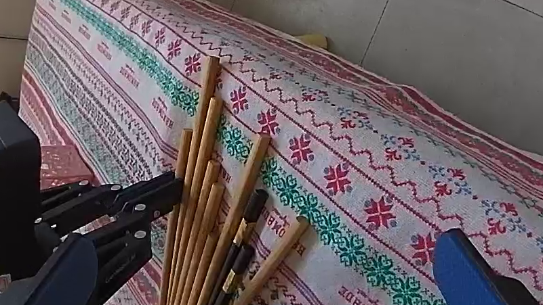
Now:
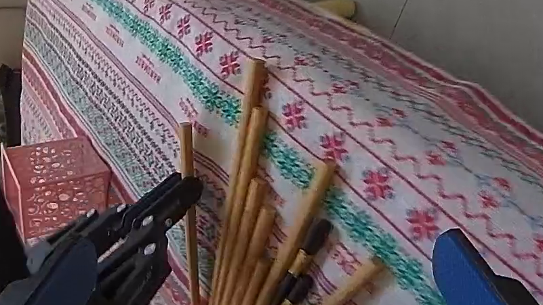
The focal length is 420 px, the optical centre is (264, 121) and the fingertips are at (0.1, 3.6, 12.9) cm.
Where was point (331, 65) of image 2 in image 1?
[273, 62]
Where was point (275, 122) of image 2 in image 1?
[225, 107]
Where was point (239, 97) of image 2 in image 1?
[198, 90]
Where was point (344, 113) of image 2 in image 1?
[276, 93]
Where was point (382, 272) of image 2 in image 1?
[308, 231]
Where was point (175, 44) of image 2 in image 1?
[152, 53]
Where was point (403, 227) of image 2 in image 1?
[321, 184]
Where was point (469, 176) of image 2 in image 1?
[377, 136]
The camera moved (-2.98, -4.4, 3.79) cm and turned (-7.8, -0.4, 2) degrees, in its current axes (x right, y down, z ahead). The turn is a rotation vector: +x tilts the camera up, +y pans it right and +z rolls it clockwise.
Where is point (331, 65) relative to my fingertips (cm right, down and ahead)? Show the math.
In image 1: (273, 62)
Lens distortion: small
Without the rotation = (273, 62) rotated by (7.8, 0.4, -2) degrees = (273, 2)
Shift in y = 2 - 65 = -63 px
Pixels from centre = 2 - 121 = -119 px
Depth = (focal length · move down - pixels from centre · move ahead) / shift = (420 · (-4.4) - (-119) · 3.79) / (-63) = (-1848 - (-451.01)) / (-63) = -1396.99 / (-63) = 22.2 cm
Right of the camera = (x - centre x) · depth / focal length = (331 - 264) · 22.2 / 420 = 3.5 cm
Down from the camera = (y - centre y) · depth / focal length = (65 - 121) · 22.2 / 420 = -3.0 cm
Offset = (right, down, depth) - fingertips = (3.5, -3.0, 22.2) - (0.1, 3.6, 12.9) = (3.4, -6.6, 9.3) cm
Between the fingers? no
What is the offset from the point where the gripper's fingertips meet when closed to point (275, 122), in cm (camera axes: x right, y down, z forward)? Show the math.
In image 1: (225, 107)
Lens distortion: small
Without the rotation = (225, 107) rotated by (7.8, 0.4, -2) degrees = (226, 51)
Shift in y = 51 - 122 = -71 px
Pixels from centre = 51 - 121 = -70 px
Depth = (focal length · move down - pixels from centre · move ahead) / shift = (420 · (-4.4) - (-70) · 3.79) / (-71) = (-1848 - (-265.3)) / (-71) = -1582.7 / (-71) = 22.3 cm
Right of the camera = (x - centre x) · depth / focal length = (275 - 264) · 22.3 / 420 = 0.6 cm
Down from the camera = (y - centre y) · depth / focal length = (122 - 121) · 22.3 / 420 = 0.1 cm
Offset = (right, down, depth) - fingertips = (0.6, 0.1, 22.3) - (0.1, 3.6, 12.9) = (0.5, -3.5, 9.4) cm
Between the fingers? no
